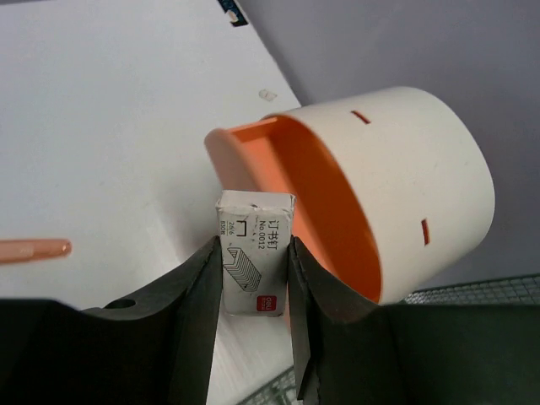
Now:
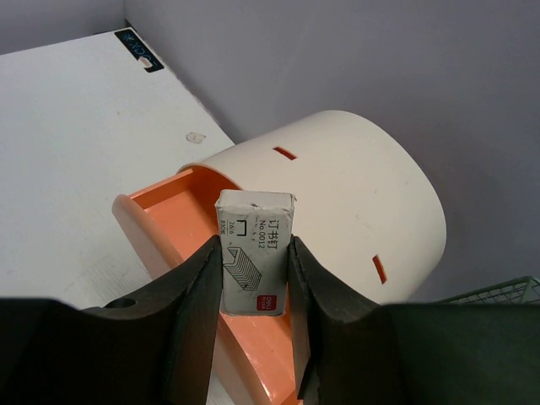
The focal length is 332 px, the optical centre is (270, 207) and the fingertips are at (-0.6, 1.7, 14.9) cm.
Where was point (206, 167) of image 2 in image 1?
[290, 118]
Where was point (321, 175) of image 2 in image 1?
[389, 141]
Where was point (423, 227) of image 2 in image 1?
[472, 204]
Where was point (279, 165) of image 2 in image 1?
[355, 127]
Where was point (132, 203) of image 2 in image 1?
[228, 136]
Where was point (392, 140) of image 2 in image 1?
[460, 122]
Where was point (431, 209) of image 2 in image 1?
[483, 190]
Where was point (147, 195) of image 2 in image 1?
[239, 132]
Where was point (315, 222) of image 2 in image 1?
[376, 182]
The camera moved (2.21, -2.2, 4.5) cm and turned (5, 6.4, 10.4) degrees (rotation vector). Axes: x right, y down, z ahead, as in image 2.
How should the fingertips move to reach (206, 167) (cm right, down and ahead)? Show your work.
In image 1: (290, 118)
Lens distortion: small
With the camera's turn undone = (290, 118) rotated by (-5, -6.4, -10.4) degrees = (240, 149)
Parallax in x = 240 - 206 = 34 px
Pixels from centre = 240 - 270 = -30 px
Depth = (focal length * move right - pixels from centre * move ahead) / parallax = (332 * 2.21 - (-30) * 4.5) / 34 = (733.72 - (-135)) / 34 = 868.72 / 34 = 25.6 cm
Right of the camera = (x - centre x) * depth / focal length = (206 - 270) * 25.6 / 332 = -4.9 cm
Down from the camera = (y - centre y) * depth / focal length = (167 - 207) * 25.6 / 332 = -3.1 cm
Offset = (right, down, depth) - fingertips = (-4.9, -3.1, 25.6) - (-0.6, 1.7, 14.9) = (-4.3, -4.8, 10.7) cm
Is that point where the fingertips would close? no
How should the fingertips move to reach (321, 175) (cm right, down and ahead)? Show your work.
In image 1: (389, 141)
Lens distortion: small
With the camera's turn undone = (389, 141) rotated by (-5, -6.4, -10.4) degrees = (337, 156)
Parallax in y = 156 - 175 = -19 px
Pixels from centre = 156 - 207 = -51 px
Depth = (focal length * move down - pixels from centre * move ahead) / parallax = (332 * (-2.2) - (-51) * 4.5) / (-19) = (-730.4 - (-229.5)) / (-19) = -500.9 / (-19) = 26.4 cm
Right of the camera = (x - centre x) * depth / focal length = (321 - 270) * 26.4 / 332 = 4.1 cm
Down from the camera = (y - centre y) * depth / focal length = (175 - 207) * 26.4 / 332 = -2.5 cm
Offset = (right, down, depth) - fingertips = (4.1, -2.5, 26.4) - (-0.6, 1.7, 14.9) = (4.7, -4.2, 11.5) cm
Is that point where the fingertips would close? no
